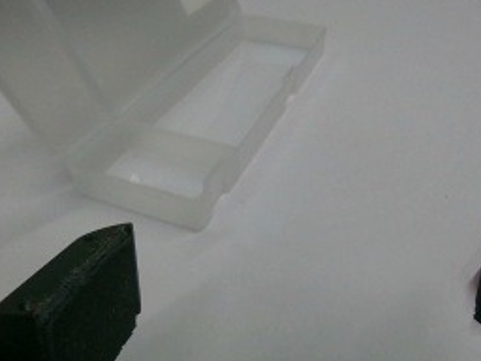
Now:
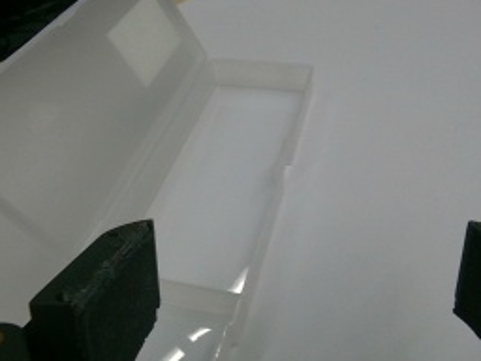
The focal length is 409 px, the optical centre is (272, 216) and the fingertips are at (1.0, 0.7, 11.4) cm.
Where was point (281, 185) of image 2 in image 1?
[282, 107]
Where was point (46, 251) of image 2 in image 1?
[98, 106]
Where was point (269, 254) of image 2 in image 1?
[265, 145]
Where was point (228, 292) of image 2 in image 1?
[225, 144]
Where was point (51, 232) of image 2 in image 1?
[105, 91]
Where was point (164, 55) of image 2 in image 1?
out of view
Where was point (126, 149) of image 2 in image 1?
[165, 53]
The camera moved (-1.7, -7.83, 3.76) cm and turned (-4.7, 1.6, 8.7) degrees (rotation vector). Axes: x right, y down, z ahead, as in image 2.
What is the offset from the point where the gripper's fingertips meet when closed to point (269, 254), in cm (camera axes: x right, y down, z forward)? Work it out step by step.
In image 1: (265, 145)
Lens distortion: small
With the camera's turn undone = (265, 145) rotated by (4.7, -1.6, -8.7) degrees = (240, 113)
Shift in y = 113 - 254 = -141 px
Pixels from centre = 113 - 216 = -103 px
Depth = (focal length * move down - pixels from centre * move ahead) / shift = (409 * (-7.83) - (-103) * 3.76) / (-141) = (-3202.47 - (-387.28)) / (-141) = -2815.19 / (-141) = 20.0 cm
Right of the camera = (x - centre x) * depth / focal length = (269 - 272) * 20.0 / 409 = -0.1 cm
Down from the camera = (y - centre y) * depth / focal length = (254 - 216) * 20.0 / 409 = 1.9 cm
Offset = (right, down, depth) - fingertips = (-0.1, 1.9, 20.0) - (1.0, 0.7, 11.4) = (-1.1, 1.2, 8.6) cm
If I closed now, would that point be between the fingertips? no
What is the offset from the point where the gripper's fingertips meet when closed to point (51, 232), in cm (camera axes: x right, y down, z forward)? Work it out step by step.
In image 1: (105, 91)
Lens distortion: small
With the camera's turn undone = (105, 91) rotated by (4.7, -1.6, -8.7) degrees = (67, 81)
Shift in y = 81 - 232 = -151 px
Pixels from centre = 81 - 216 = -135 px
Depth = (focal length * move down - pixels from centre * move ahead) / shift = (409 * (-7.83) - (-135) * 3.76) / (-151) = (-3202.47 - (-507.6)) / (-151) = -2694.87 / (-151) = 17.8 cm
Right of the camera = (x - centre x) * depth / focal length = (51 - 272) * 17.8 / 409 = -9.6 cm
Down from the camera = (y - centre y) * depth / focal length = (232 - 216) * 17.8 / 409 = 0.7 cm
Offset = (right, down, depth) - fingertips = (-9.6, 0.7, 17.8) - (1.0, 0.7, 11.4) = (-10.6, 0.0, 6.4) cm
If I closed now, would that point be between the fingertips? no
